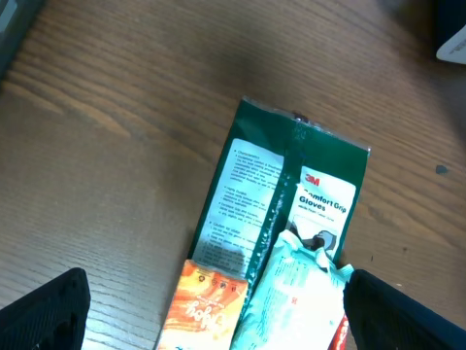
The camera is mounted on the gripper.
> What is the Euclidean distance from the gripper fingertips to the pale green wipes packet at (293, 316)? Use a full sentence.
The distance from the fingertips to the pale green wipes packet at (293, 316) is 17.9 centimetres.
